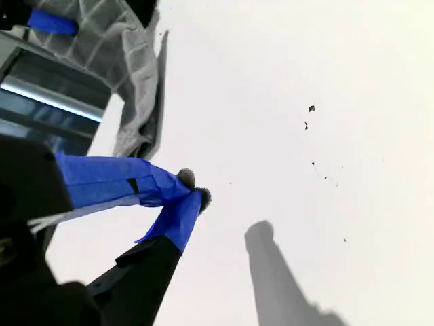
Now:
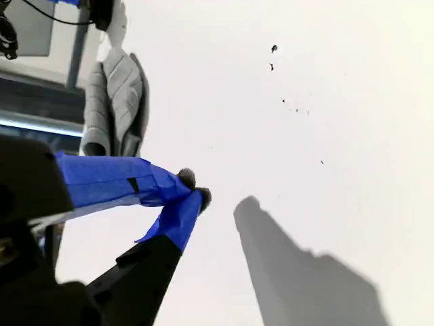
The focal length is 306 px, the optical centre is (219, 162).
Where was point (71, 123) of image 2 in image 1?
[87, 105]
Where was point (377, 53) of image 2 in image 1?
[415, 148]
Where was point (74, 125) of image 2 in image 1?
[90, 107]
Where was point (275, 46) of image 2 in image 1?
[313, 107]
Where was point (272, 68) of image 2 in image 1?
[306, 127]
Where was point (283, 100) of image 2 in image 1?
[313, 163]
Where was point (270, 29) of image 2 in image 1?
[311, 88]
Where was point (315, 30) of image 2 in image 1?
[356, 105]
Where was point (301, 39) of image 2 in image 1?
[340, 109]
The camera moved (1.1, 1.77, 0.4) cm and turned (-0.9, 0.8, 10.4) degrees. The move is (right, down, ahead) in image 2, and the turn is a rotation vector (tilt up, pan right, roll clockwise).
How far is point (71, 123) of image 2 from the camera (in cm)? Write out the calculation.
Same point in image 1: (87, 105)
Lens distortion: small
With the camera's turn undone = (87, 105) rotated by (0.9, -0.8, -10.4) degrees = (73, 125)
Disparity in x = 73 - 71 = 2 px, too small to triangulate
Estimated depth ≈ 260.3 cm
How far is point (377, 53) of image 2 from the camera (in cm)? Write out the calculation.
Same point in image 1: (415, 148)
Lens distortion: small
With the camera's turn undone = (415, 148) rotated by (0.9, -0.8, -10.4) degrees = (403, 109)
Disparity in y = 109 - 53 = 56 px
Pixels from centre = 109 - 162 = -53 px
Depth = (focal length · move down - pixels from centre · move ahead) / disparity = (306 · 1.77 - (-53) · 0.4) / 56 = (541.62 - (-21.2)) / 56 = 562.82 / 56 = 10.1 cm
